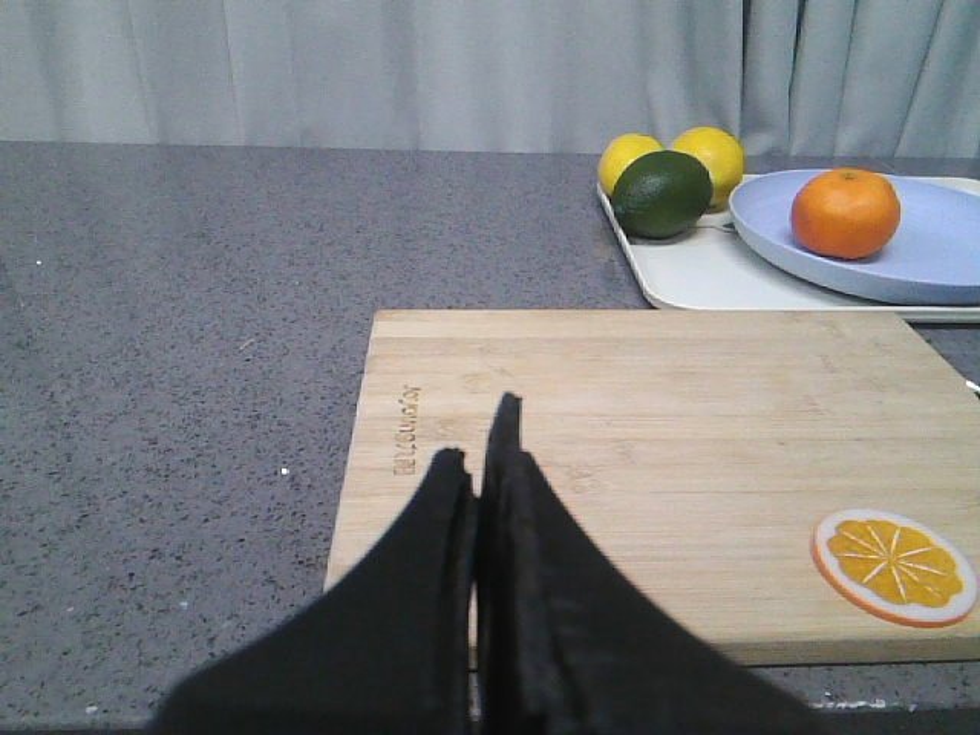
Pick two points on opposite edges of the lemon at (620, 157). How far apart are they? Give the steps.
Actual span ≈ 5.3 cm
Opposite edges: (598, 177), (646, 137)
Span in the image = √((646 - 598)² + (177 - 137)²) = 62 px
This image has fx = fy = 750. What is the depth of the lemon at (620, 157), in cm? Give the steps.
Distance from the camera = focal length × actual span / span in the image = 750 × 5.3 / 62 = 64.1 cm
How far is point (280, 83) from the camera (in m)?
0.760
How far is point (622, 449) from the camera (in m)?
0.352
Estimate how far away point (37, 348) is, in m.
0.446
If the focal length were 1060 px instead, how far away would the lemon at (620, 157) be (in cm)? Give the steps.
Distance from the camera = focal length × actual span / span in the image = 1060 × 5.3 / 62 = 90.6 cm
